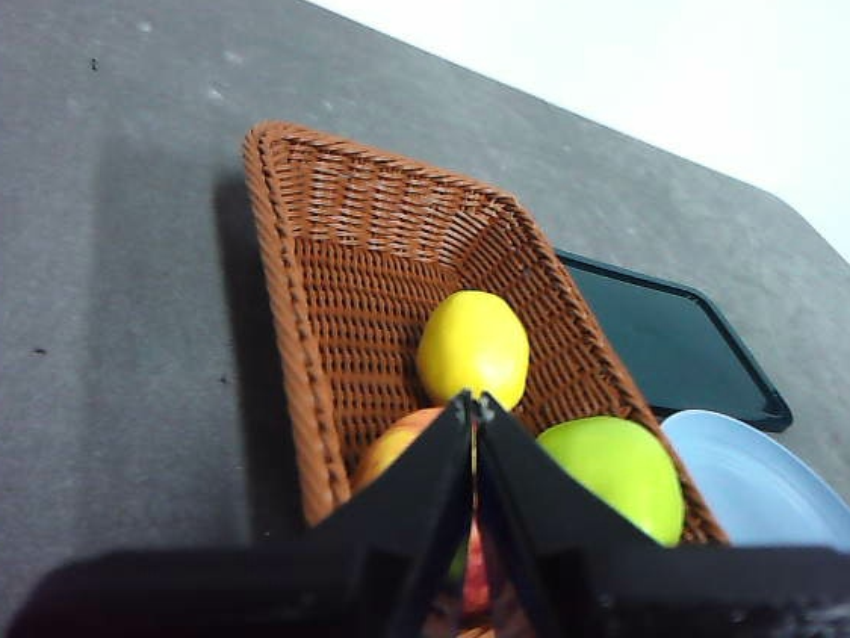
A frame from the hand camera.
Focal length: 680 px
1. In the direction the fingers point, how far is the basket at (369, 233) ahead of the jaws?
0.298 m
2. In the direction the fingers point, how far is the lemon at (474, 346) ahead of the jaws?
0.180 m
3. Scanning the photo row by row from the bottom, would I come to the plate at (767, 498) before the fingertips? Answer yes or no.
yes
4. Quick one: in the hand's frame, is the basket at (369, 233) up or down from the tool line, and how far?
0.054 m down
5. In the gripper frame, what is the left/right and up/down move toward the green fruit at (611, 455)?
0.058 m to the right, 0.100 m down
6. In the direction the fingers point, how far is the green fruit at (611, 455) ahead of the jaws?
0.128 m
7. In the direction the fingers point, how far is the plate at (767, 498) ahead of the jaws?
0.274 m
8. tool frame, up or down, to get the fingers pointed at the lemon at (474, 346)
down
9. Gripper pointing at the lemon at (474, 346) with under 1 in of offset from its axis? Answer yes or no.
no
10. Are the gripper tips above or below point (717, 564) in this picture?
above
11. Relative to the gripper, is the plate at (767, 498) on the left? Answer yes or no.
no
